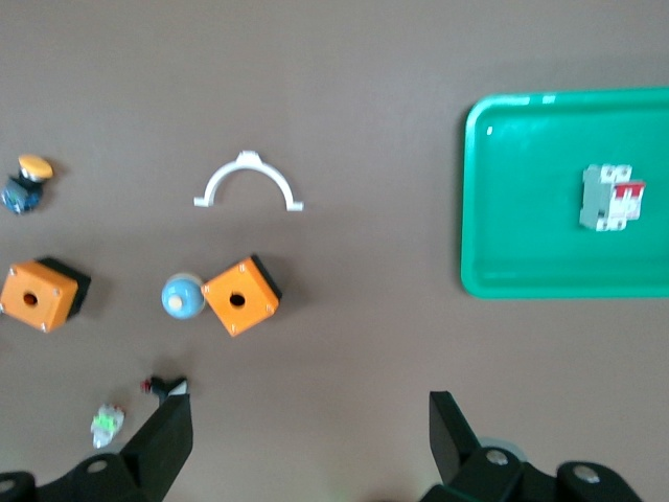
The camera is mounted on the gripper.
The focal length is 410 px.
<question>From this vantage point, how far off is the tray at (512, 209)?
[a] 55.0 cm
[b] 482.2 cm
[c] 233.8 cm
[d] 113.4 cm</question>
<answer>a</answer>
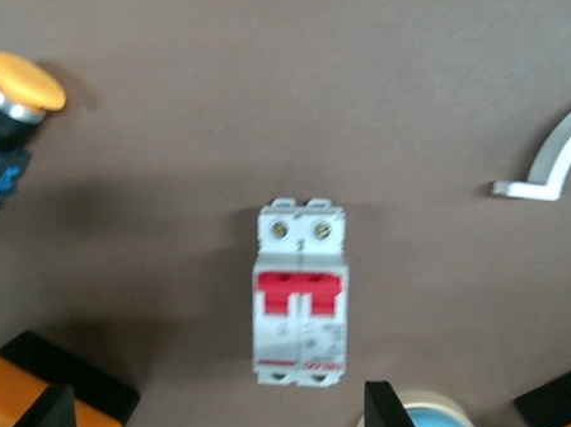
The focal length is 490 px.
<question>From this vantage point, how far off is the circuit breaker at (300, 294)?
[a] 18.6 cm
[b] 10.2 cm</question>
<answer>a</answer>
